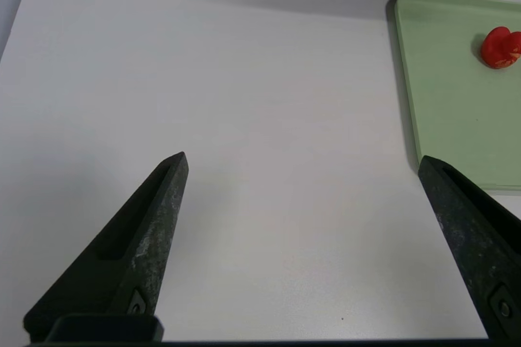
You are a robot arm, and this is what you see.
(1) How much is the width of the duck?
Solution: Looks like 47mm.
(2) Checking: how far is the duck from my camera right now?
Solution: 364mm, roughly.
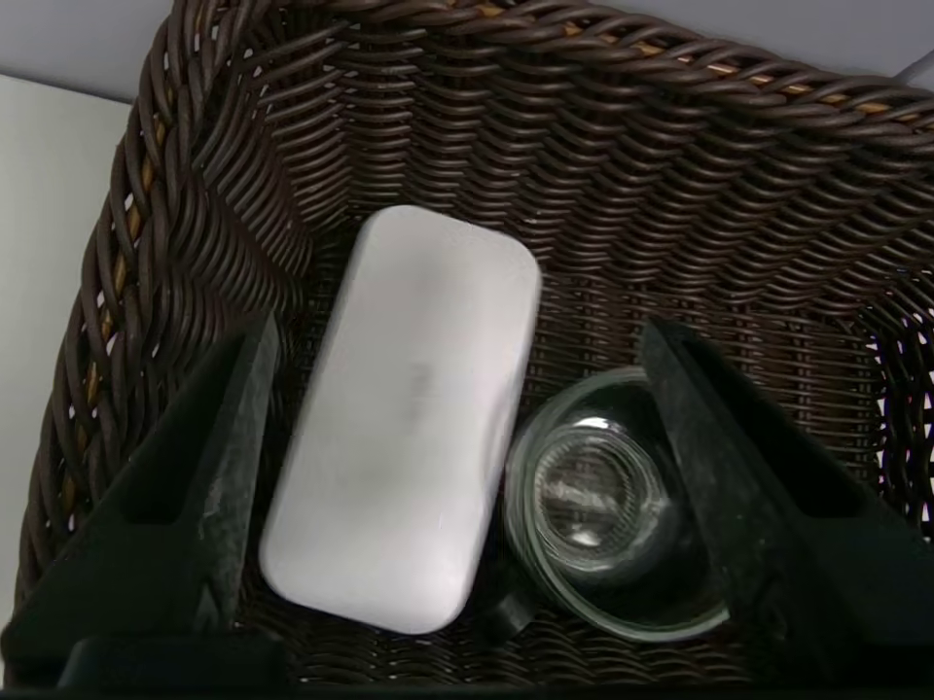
(3) How much is the width of the white case?
Solution: Looks like 66mm.
(4) Checking: how far is the white case from my camera right now?
Solution: 198mm, roughly.
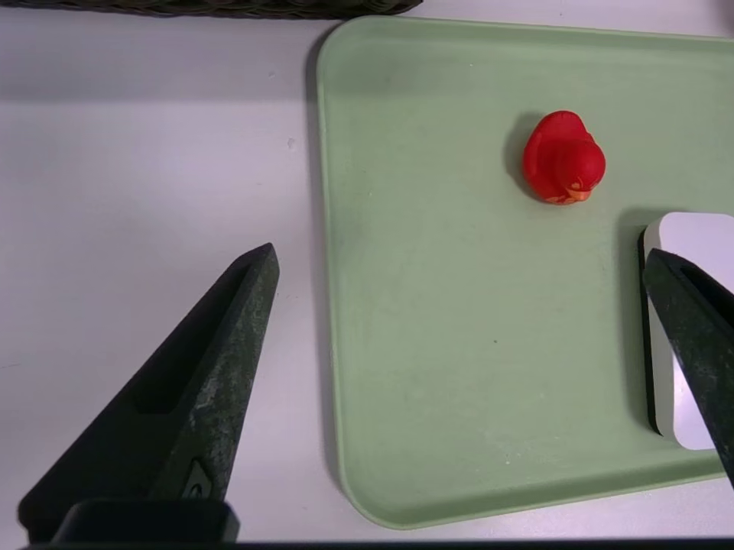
(5) How much is the width of the red duck?
Solution: Looks like 41mm.
(6) Checking: how far is the white case from my camera right now?
Solution: 272mm, roughly.
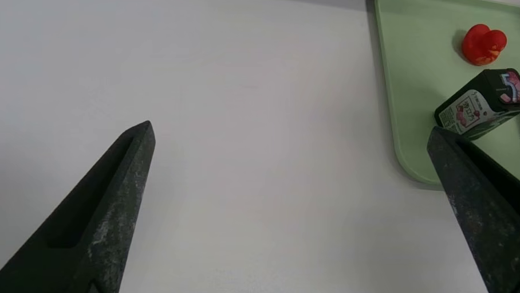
(7) Checking: how far is the red duck from my camera right now?
Solution: 425mm, roughly.
